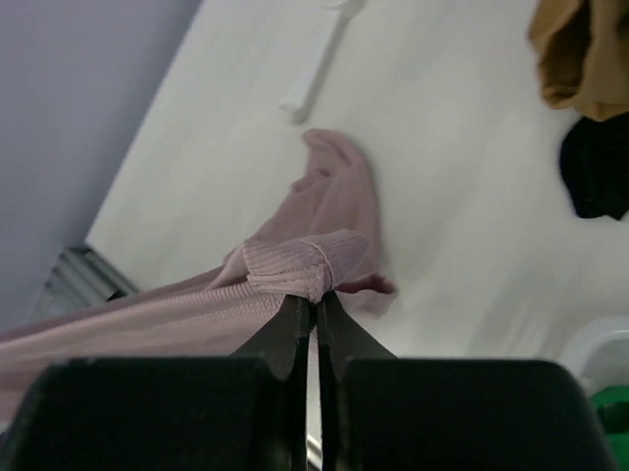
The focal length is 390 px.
Depth ordering question: pixel (x=445, y=97) in front of pixel (x=190, y=179) relative to the camera?
[A] No
[B] Yes

B

Can you tell how far pixel (x=58, y=85) is from the camera?
[A] 119 cm
[B] 60 cm

B

Which is the far one, pixel (x=418, y=397) or pixel (x=382, y=102)?
[A] pixel (x=418, y=397)
[B] pixel (x=382, y=102)

B

Quick sanity check: pixel (x=367, y=221) more than 18 cm out from the camera?
[A] No
[B] Yes

B

Can you tell how far pixel (x=209, y=141) is from the camera?
[A] 59 cm
[B] 100 cm

A

